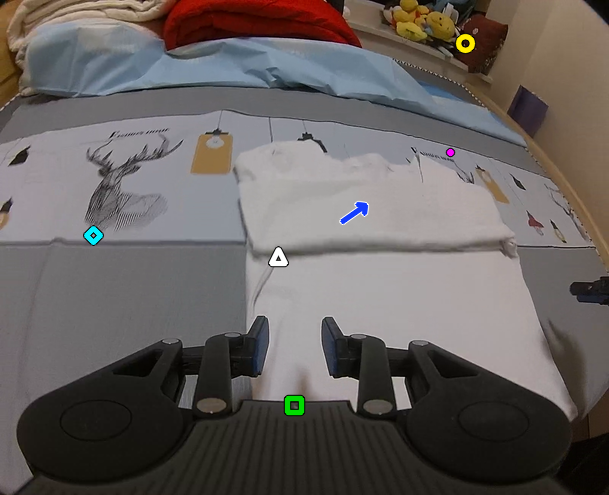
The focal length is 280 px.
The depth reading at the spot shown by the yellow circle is 102.5 cm.
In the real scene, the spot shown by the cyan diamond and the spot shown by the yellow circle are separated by 180.5 cm, point to point.
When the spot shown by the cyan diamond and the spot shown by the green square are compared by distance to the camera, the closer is the spot shown by the green square.
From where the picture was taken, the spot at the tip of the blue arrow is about 39.9 cm away.
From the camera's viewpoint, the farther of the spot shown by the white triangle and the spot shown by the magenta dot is the spot shown by the magenta dot.
